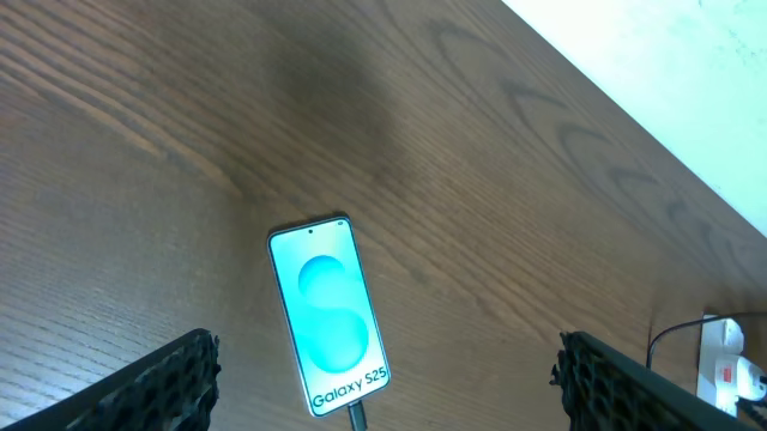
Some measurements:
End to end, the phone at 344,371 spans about six inches.
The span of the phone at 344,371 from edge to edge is three inches.
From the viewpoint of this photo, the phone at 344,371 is twelve inches away.
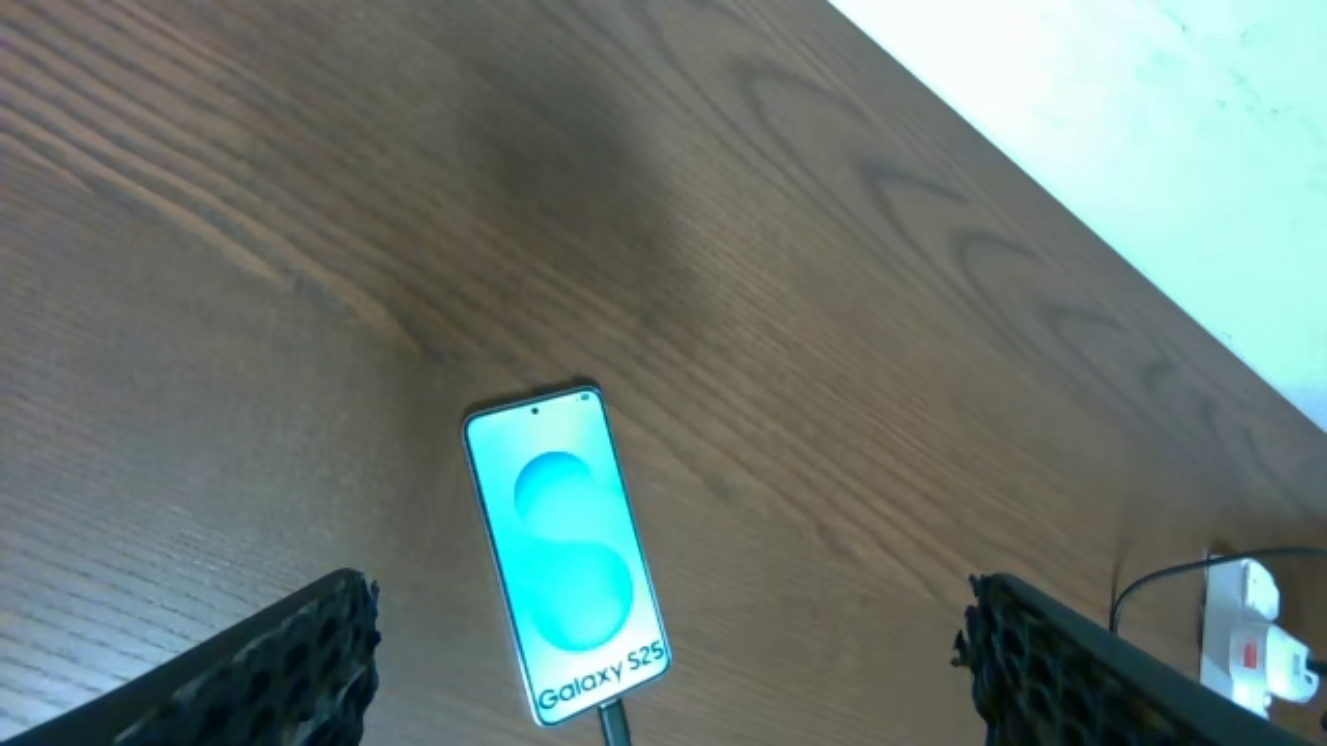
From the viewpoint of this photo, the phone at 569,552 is twelve inches away.
